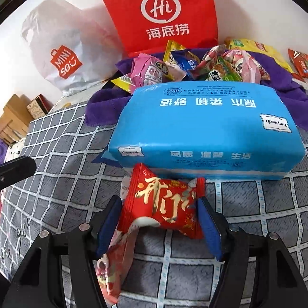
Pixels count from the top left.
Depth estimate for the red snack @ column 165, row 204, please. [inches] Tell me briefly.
The distance from the camera to the red snack @ column 165, row 204 is 4 in.

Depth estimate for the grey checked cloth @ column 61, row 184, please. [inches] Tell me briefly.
The distance from the camera to the grey checked cloth @ column 61, row 184 is 7 in.

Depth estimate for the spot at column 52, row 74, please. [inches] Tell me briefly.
The distance from the camera to the spot at column 52, row 74 is 12 in.

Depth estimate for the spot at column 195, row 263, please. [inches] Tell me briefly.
The distance from the camera to the spot at column 195, row 263 is 3 in.

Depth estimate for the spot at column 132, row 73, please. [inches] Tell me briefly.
The distance from the camera to the spot at column 132, row 73 is 7 in.

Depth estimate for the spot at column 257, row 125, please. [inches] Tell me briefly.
The distance from the camera to the spot at column 257, row 125 is 3 in.

